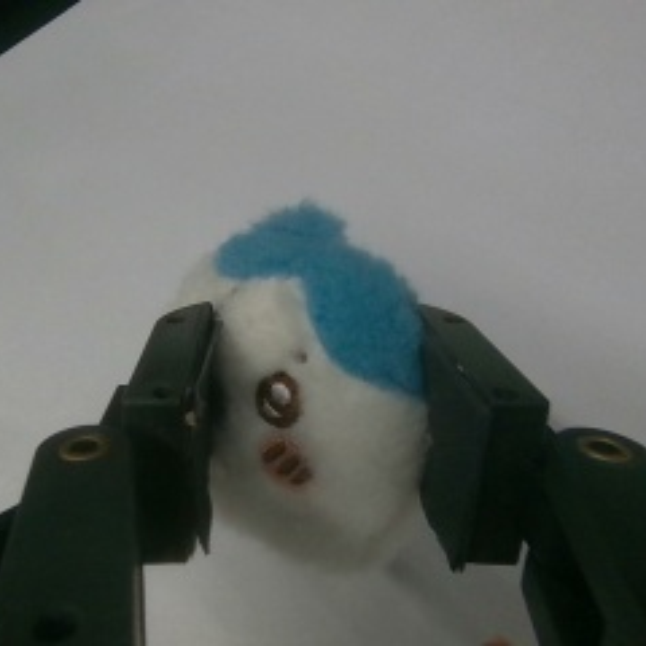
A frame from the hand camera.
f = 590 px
The small white plush toy measures 3.3 centimetres across.
The small white plush toy lies at roughly 9.2 centimetres from the camera.
The longest visible dimension of the small white plush toy is 6.5 centimetres.
